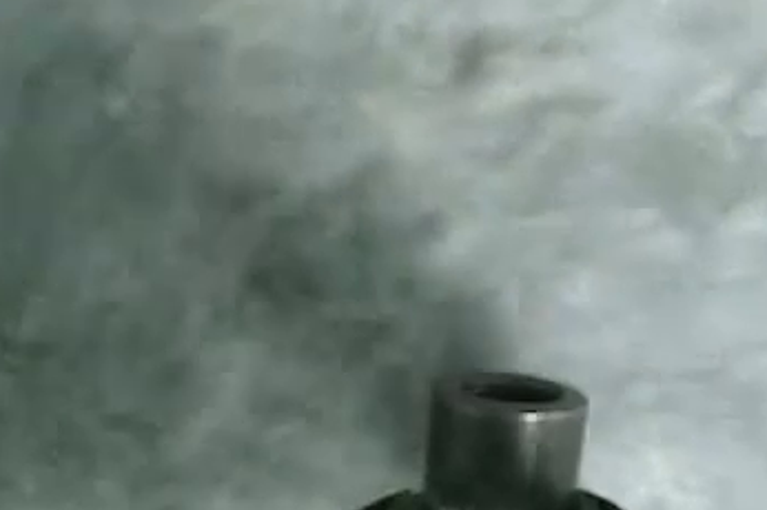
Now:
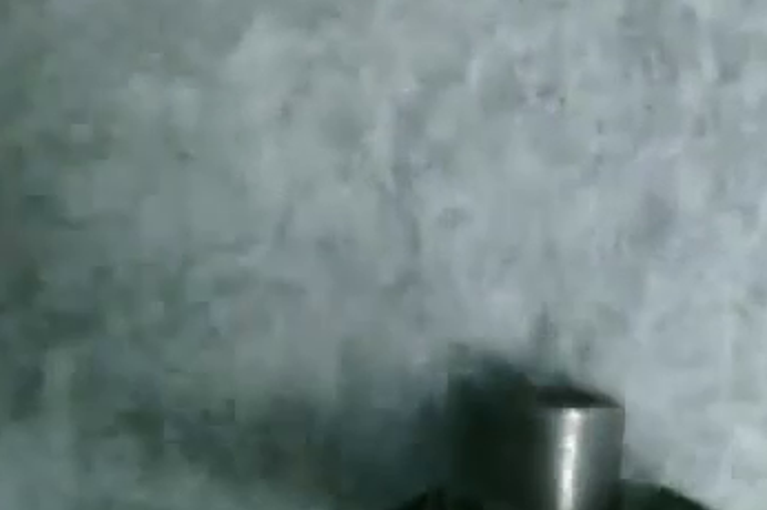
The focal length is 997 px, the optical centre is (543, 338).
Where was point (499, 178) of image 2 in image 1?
out of view
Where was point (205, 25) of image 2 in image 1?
[715, 202]
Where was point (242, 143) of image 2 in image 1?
[710, 304]
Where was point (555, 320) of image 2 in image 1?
out of view
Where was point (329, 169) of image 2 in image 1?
out of view
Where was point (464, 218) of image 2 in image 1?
out of view
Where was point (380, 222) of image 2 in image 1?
out of view
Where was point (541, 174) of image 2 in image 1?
out of view
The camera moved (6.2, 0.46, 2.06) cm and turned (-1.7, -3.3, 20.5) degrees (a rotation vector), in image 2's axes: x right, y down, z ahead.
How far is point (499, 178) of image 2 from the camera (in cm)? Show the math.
Match in image 1: out of view, so can't triangulate
Depth: about 11.7 cm
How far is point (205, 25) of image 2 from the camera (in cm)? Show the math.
Match in image 1: (715, 202)
Lens distortion: small
Corrected for the turn = (715, 202) rotated by (1.7, 3.3, -20.5) degrees = (710, 108)
Disparity in x = 710 - 205 = 505 px
Pixels from centre = 710 - 543 = 167 px
Depth = (focal length * move right - pixels from centre * move ahead) / disparity = (997 * 6.2 - 167 * 2.06) / 505 = (6181.4 - 344.02) / 505 = 5837.38 / 505 = 11.6 cm
